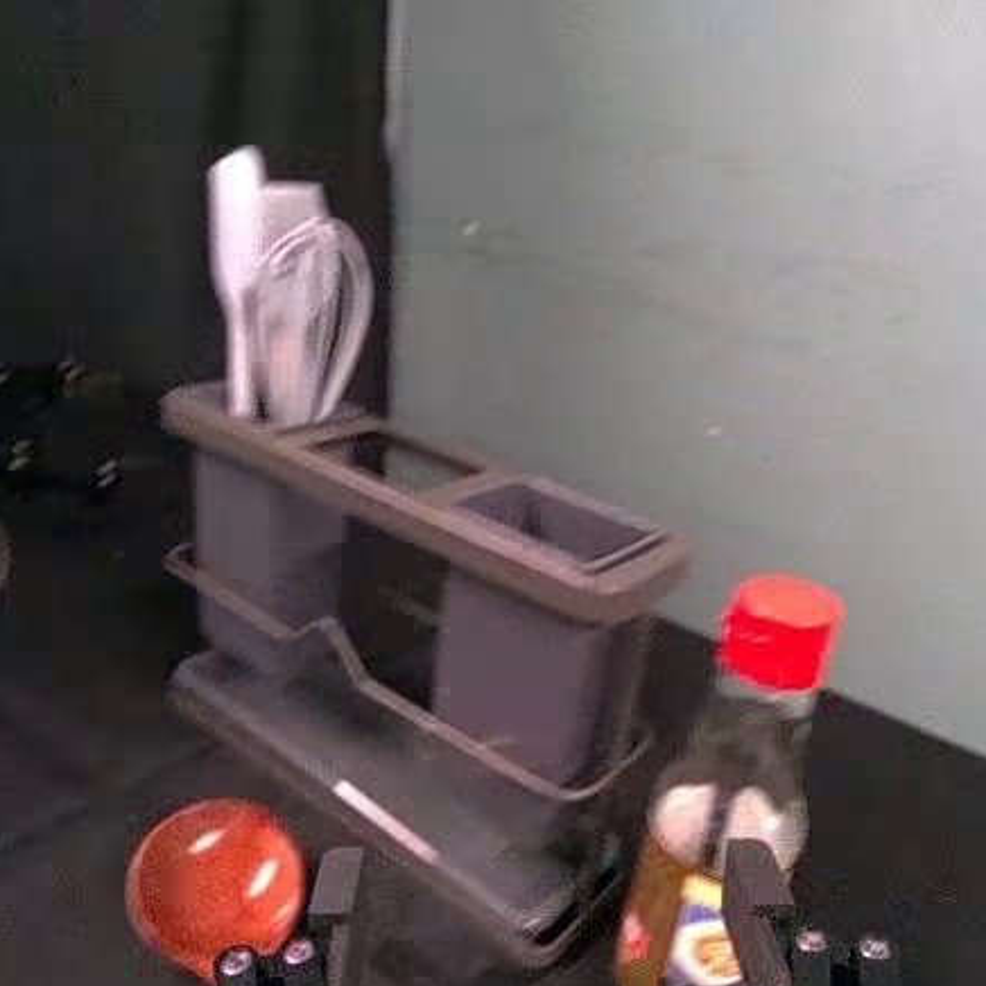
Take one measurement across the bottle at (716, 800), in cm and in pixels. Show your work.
Actual size ≈ 4.6 cm
Edges: (659, 781), (805, 830)
Size in the image = √((805 − 659)² + (830 − 781)²) = 154 px
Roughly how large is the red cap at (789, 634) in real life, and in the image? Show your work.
Actual size ≈ 3.0 cm
Edges: (724, 616), (831, 646)
Size in the image = √((831 − 724)² + (646 − 616)²) = 111 px
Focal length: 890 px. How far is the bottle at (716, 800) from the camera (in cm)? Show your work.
Distance = focal length × actual size ÷ size in the image = 890 × 4.6 ÷ 154 = 26.6 cm
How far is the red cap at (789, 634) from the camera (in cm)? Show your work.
Distance = focal length × actual size ÷ size in the image = 890 × 3.0 ÷ 111 = 24.1 cm
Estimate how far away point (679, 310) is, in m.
0.847
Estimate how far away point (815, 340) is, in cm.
78.0
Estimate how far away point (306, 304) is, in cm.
38.0
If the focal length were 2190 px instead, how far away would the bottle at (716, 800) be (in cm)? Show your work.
Distance = focal length × actual size ÷ size in the image = 2190 × 4.6 ÷ 154 = 65.4 cm
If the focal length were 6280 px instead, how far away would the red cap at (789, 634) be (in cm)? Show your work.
Distance = focal length × actual size ÷ size in the image = 6280 × 3.0 ÷ 111 = 169.7 cm
